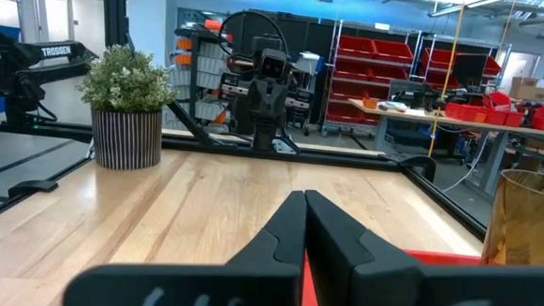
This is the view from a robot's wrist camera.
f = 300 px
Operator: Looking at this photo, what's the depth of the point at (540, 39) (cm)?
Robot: 461.3cm.
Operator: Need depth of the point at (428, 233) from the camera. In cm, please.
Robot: 48.8cm.
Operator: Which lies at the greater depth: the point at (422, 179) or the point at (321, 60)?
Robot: The point at (321, 60).
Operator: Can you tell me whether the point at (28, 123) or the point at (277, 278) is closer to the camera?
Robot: The point at (277, 278).
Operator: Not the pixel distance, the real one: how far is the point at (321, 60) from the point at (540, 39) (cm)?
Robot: 350.3cm.
